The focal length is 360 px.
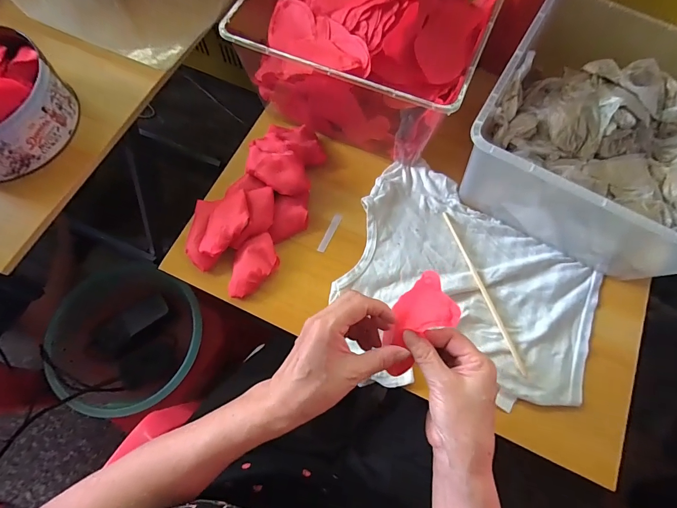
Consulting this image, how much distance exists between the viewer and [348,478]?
1.399 feet

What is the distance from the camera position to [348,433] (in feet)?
1.630

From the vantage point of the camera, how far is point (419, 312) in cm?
34.1

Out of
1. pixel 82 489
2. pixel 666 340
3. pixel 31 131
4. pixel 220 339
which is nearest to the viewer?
pixel 82 489

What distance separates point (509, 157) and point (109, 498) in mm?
476

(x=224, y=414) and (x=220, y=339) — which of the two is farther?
(x=220, y=339)

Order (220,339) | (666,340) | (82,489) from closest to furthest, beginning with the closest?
1. (82,489)
2. (220,339)
3. (666,340)

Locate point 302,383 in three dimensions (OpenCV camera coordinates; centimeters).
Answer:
(-3.1, 11.0, 30.7)

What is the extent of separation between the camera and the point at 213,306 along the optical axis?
0.671 m

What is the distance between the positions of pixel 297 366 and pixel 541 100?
1.621ft

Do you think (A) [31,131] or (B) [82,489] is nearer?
(B) [82,489]

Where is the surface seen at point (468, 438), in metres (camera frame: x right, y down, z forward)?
(0.105, 0.149, 0.293)

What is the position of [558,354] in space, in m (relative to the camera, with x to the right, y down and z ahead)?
(0.272, 0.125, 0.446)

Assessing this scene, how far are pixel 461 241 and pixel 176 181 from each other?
0.956 metres

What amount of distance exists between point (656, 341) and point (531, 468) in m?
0.422

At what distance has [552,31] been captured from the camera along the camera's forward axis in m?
0.507

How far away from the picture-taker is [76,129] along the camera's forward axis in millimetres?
499

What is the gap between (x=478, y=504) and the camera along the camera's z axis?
28.9 centimetres

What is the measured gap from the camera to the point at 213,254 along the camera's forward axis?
0.461m

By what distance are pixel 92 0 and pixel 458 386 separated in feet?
2.345

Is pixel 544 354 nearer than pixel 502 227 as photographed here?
Yes

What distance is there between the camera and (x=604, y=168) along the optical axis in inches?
18.28

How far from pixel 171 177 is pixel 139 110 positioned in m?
0.644
